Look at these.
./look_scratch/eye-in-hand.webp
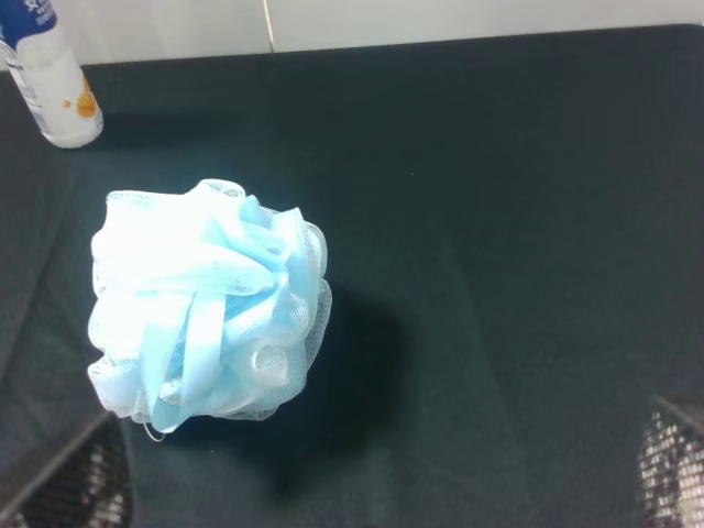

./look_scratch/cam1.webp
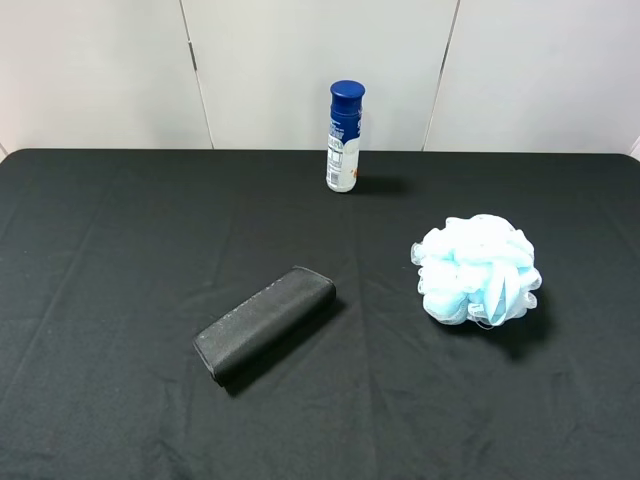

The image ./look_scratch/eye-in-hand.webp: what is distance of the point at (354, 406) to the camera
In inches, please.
14.9
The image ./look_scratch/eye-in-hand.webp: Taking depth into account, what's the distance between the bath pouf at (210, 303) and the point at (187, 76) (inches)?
13.7
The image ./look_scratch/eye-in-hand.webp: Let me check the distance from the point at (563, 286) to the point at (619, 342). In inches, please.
1.9
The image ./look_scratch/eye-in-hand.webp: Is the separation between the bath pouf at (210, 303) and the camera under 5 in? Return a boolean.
false
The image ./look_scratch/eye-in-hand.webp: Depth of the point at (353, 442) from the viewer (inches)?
14.4
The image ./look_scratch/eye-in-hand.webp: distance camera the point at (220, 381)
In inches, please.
12.7
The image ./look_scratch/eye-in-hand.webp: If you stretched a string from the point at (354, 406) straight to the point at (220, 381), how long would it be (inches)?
3.5
